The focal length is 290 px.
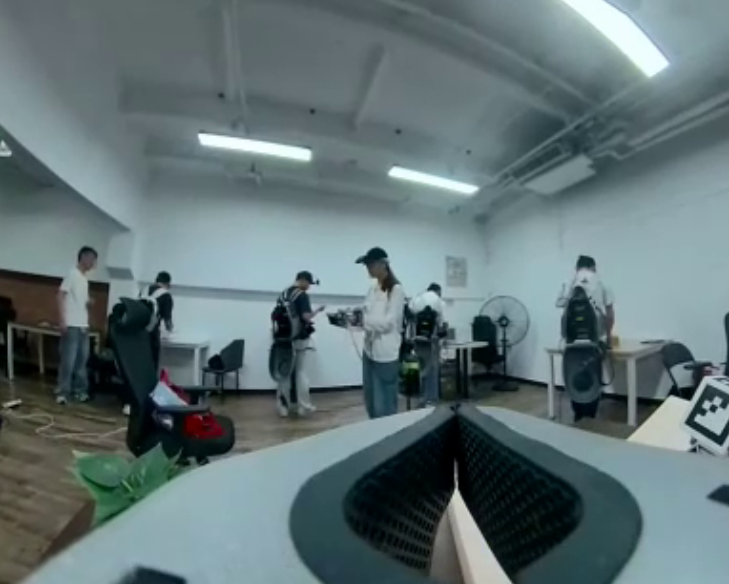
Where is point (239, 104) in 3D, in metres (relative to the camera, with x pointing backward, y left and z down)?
(-3.033, 1.578, -2.125)

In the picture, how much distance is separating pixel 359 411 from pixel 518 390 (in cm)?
226.4

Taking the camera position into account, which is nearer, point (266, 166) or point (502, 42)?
point (502, 42)

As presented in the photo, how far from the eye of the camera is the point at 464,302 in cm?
496.3

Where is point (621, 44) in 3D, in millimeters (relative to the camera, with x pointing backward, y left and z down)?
(-986, -1559, -1644)

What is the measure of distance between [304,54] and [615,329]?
4.576 m

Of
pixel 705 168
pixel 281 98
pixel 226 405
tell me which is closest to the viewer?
pixel 705 168

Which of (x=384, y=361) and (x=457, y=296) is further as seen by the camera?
(x=457, y=296)

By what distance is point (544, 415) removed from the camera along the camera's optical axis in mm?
2673

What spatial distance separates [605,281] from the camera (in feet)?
8.878

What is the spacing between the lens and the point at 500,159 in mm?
3636

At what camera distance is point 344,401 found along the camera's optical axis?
149.36 inches

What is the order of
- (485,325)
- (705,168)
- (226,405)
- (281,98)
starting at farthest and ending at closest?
(485,325) > (226,405) > (281,98) > (705,168)

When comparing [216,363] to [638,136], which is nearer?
[638,136]

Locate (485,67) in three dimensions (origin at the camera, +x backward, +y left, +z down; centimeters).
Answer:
(-206.1, -101.1, -210.7)

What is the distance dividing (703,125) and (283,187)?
5544mm

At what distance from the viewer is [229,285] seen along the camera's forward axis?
13.815ft

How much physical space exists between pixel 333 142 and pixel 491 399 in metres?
3.877

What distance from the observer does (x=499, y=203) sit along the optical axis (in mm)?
4716

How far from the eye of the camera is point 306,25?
6.705ft

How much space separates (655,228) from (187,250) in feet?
19.712

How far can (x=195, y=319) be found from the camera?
4.089 metres

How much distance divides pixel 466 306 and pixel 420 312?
2.050 m
